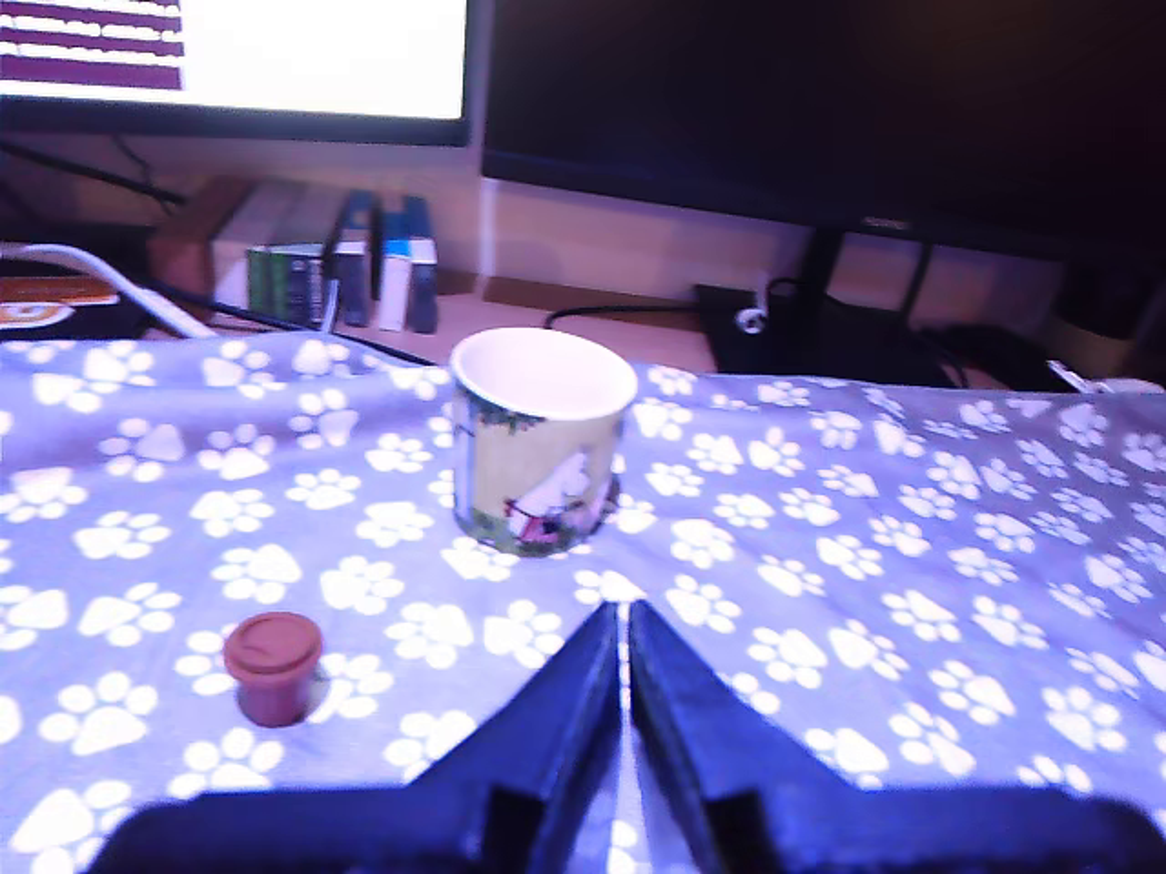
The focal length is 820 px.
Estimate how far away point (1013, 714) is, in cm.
33.9
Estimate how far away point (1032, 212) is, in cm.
54.9
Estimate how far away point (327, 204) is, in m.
0.603
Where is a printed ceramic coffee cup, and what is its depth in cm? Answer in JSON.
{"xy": [507, 428], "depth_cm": 33.8}
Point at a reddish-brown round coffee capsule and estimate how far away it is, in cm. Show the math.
Pixel: (274, 650)
Endpoints: (273, 612), (273, 725)
Size in the image = 725 − 612 = 113 px
Actual size ≈ 3.7 cm
Depth = focal length × actual size / size in the image = 820 × 3.7 / 113 = 26.8 cm
